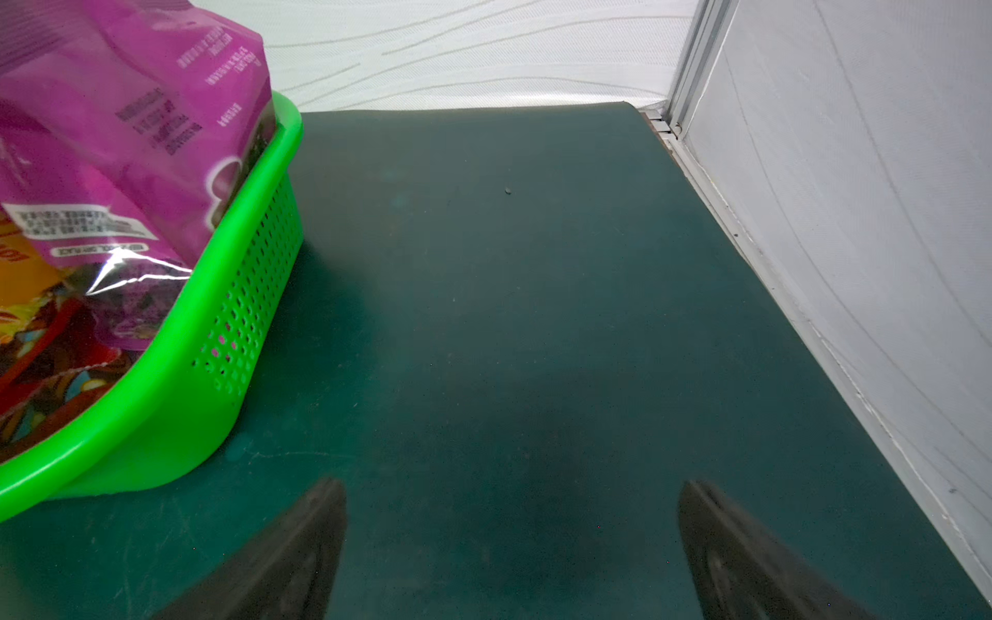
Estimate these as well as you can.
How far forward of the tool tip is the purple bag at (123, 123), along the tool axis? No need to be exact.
around 10 cm
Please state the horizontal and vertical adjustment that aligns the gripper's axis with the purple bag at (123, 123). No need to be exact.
left: 16 cm, then up: 9 cm
